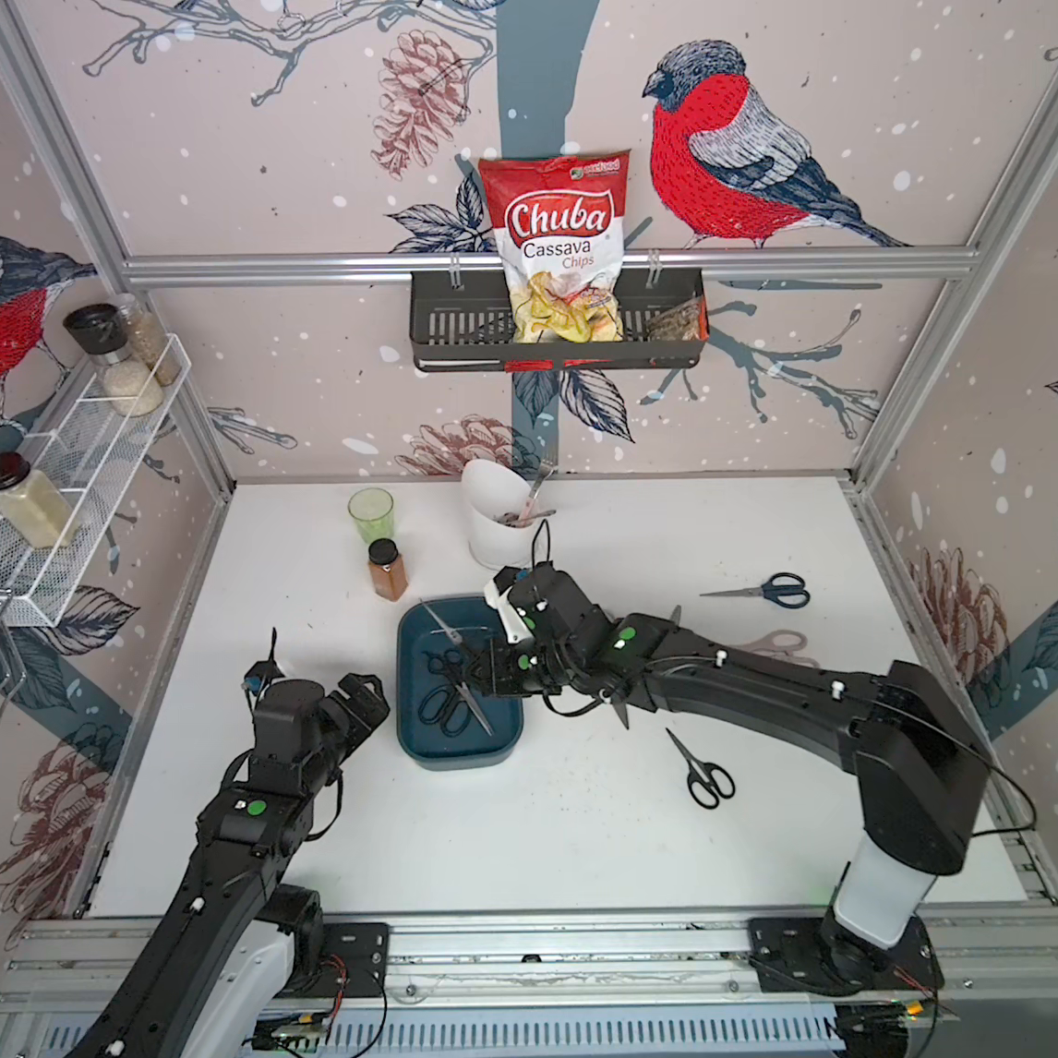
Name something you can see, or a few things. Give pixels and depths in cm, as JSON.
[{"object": "red Chuba chips bag", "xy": [562, 254], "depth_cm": 83.9}, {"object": "orange spice jar black lid", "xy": [390, 578], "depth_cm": 102.8}, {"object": "green glass cup", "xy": [374, 510], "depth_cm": 110.7}, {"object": "pale spice jar lying", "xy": [34, 505], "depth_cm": 67.6}, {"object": "blue handled scissors", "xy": [788, 589], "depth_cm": 107.0}, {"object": "glass jar behind on shelf", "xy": [148, 337], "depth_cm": 86.2}]
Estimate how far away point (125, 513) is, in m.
0.994
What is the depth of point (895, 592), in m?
1.088
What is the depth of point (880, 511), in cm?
123.6
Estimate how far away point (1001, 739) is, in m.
0.941
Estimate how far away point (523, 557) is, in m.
1.078
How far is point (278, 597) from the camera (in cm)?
107.0
